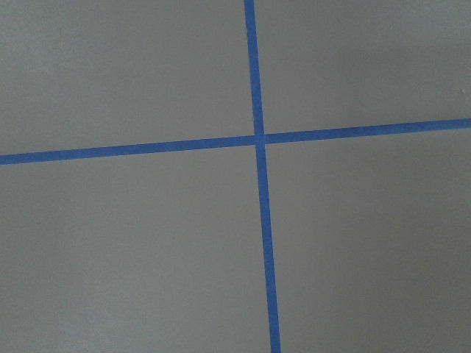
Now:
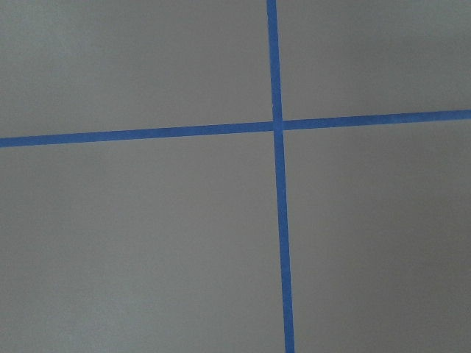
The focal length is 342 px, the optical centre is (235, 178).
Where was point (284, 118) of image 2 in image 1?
[266, 132]
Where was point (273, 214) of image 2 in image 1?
[257, 230]
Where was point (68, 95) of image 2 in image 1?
[45, 113]
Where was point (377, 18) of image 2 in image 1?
[358, 28]
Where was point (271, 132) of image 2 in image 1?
[253, 146]
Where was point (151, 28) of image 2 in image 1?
[129, 43]
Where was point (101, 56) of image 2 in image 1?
[78, 73]
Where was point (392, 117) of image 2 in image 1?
[376, 128]
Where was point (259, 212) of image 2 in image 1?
[242, 228]
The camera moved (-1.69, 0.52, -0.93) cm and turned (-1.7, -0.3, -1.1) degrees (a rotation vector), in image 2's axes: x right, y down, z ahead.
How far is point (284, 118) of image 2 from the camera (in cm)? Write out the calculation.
Same point in image 1: (266, 132)
Lens distortion: small
With the camera's turn undone = (266, 132) rotated by (1.7, 0.3, 1.1) degrees = (269, 122)
Disparity in x = 269 - 284 = -15 px
Pixels from centre = 269 - 235 = 34 px
Depth = (focal length · move right - pixels from centre · move ahead) / disparity = (342 · (-1.69) - 34 · (-0.93)) / (-15) = (-577.98 - (-31.62)) / (-15) = -546.36 / (-15) = 36.4 cm
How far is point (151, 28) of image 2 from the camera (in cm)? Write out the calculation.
Same point in image 1: (129, 43)
Lens distortion: small
With the camera's turn undone = (129, 43) rotated by (1.7, 0.3, 1.1) degrees = (132, 29)
Disparity in x = 132 - 151 = -19 px
Pixels from centre = 132 - 235 = -103 px
Depth = (focal length · move right - pixels from centre · move ahead) / disparity = (342 · (-1.69) - (-103) · (-0.93)) / (-19) = (-577.98 - 95.79) / (-19) = -673.77 / (-19) = 35.5 cm
